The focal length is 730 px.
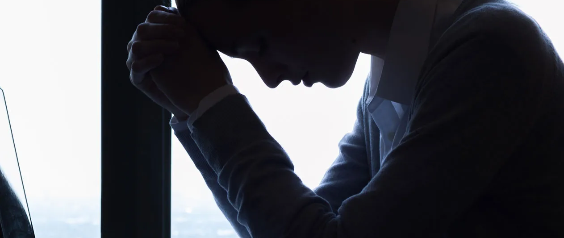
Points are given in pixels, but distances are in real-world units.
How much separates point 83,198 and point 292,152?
0.52 m

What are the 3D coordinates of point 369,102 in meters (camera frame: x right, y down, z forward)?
(0.12, -0.02, 1.01)

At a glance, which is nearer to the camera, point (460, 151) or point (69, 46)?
point (460, 151)

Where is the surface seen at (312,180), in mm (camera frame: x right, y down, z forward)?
(72, 147, 1756)

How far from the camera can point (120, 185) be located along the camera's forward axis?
1.72 m

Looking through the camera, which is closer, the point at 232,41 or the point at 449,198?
the point at 449,198

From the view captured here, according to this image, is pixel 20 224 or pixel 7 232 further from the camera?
pixel 20 224

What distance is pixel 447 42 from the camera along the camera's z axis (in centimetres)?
80

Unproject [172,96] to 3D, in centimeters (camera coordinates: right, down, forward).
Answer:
(-13, -3, 86)

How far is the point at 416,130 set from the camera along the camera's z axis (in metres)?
0.75

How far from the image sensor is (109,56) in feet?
5.70

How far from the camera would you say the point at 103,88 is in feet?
5.69

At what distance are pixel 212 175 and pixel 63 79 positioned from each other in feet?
2.96

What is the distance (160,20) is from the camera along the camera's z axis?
92 centimetres

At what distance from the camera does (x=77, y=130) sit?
1734 millimetres

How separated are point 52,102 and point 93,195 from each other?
25 cm

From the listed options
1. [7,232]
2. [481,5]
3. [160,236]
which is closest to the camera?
[7,232]

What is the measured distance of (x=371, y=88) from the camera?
3.35 ft

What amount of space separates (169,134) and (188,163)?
0.28 ft

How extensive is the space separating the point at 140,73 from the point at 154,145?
0.82 metres

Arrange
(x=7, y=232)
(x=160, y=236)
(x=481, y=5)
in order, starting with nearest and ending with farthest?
1. (x=7, y=232)
2. (x=481, y=5)
3. (x=160, y=236)

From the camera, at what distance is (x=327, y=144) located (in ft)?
5.88

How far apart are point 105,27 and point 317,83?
0.88 m
